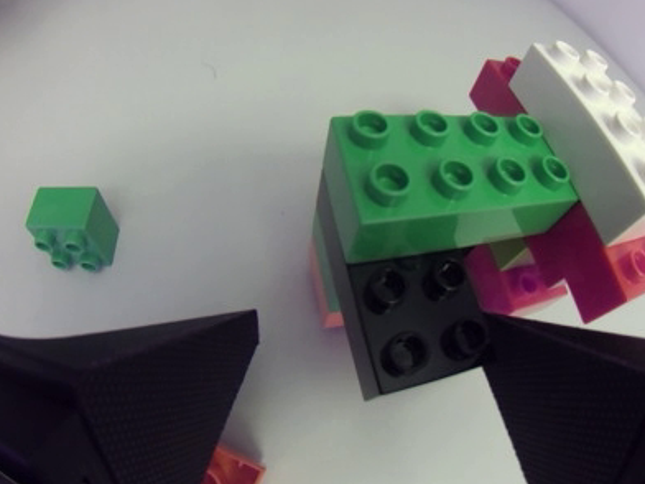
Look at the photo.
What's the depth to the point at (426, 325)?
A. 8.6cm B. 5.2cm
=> A. 8.6cm
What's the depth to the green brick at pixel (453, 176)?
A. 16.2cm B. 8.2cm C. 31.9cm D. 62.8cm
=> B. 8.2cm
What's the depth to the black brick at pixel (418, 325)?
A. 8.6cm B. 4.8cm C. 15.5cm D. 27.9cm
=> A. 8.6cm
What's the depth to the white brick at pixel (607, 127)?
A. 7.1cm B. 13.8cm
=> A. 7.1cm
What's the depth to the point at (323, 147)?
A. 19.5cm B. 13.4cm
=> A. 19.5cm
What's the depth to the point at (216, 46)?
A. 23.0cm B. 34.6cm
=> A. 23.0cm
